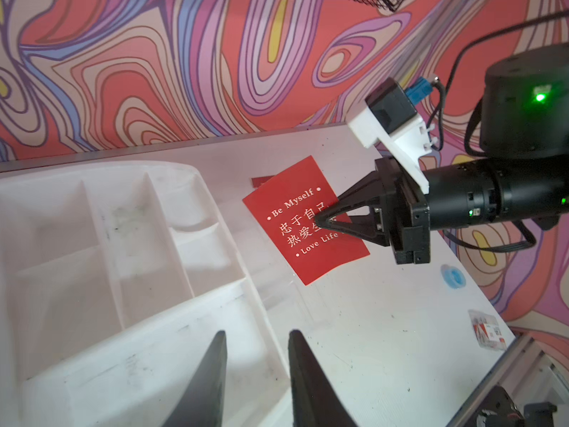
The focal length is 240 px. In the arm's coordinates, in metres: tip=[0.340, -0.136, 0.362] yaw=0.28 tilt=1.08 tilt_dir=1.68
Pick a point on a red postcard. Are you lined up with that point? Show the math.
Red postcard: pixel (318, 262)
Going straight down, the gripper lands at: (191, 371)
Error right in the image ≈ 0.130 m
Error up in the image ≈ 0.107 m
Image right, in the arm's axes = (cos(yaw), sin(yaw)) = (cos(0.28), sin(0.28)) = (0.961, 0.276)
Image up, in the arm's axes = (-sin(yaw), cos(yaw)) = (-0.276, 0.961)
Move = error right · image right + error up · image up = 0.130 · (0.961, 0.276) + 0.107 · (-0.276, 0.961) = (0.095, 0.139) m
New position = tip + move = (0.340, -0.136) + (0.095, 0.139) = (0.435, 0.003) m
Length of the move = √(0.095² + 0.139²) = 0.168 m
Lined up (within 0.02 m)? 0.168 ≥ 0.02, so no
